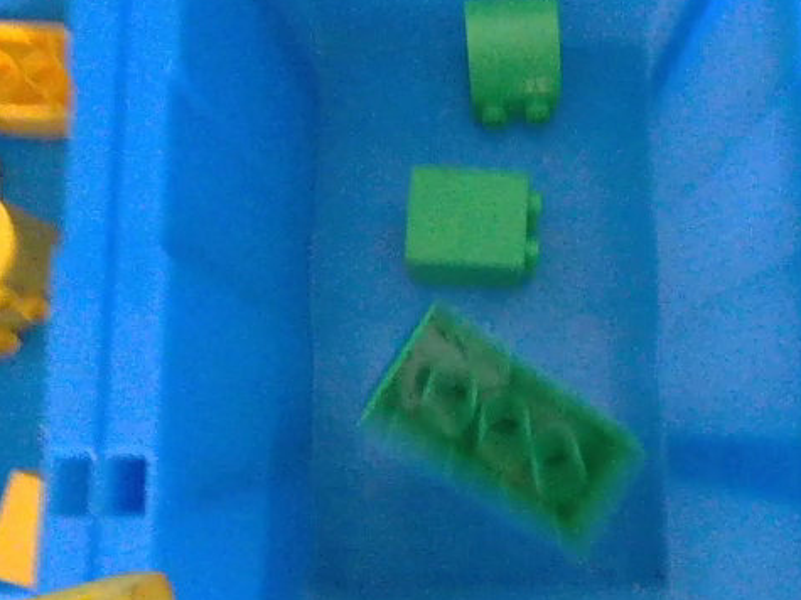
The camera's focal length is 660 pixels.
The real-world width of the green lego @ (473, 218) is close to 4.2 cm.
The photo places the green lego @ (473, 218) at a depth of 21.4 cm.
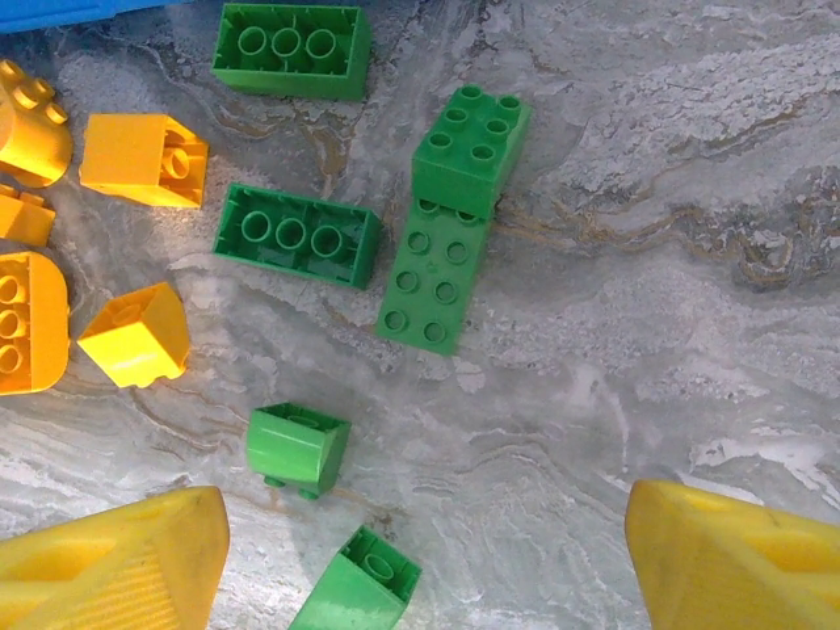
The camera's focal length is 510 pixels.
The real-world width of the small green block @ (295, 445) is close to 4.1 cm.
The photo places the small green block @ (295, 445) at a depth of 19.4 cm.
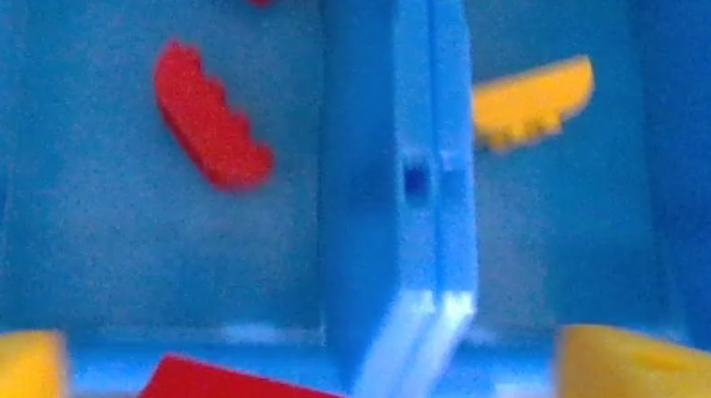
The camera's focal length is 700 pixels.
The real-world width of the red lego @ (209, 131) is close to 2.2 cm.
The photo places the red lego @ (209, 131) at a depth of 26.5 cm.
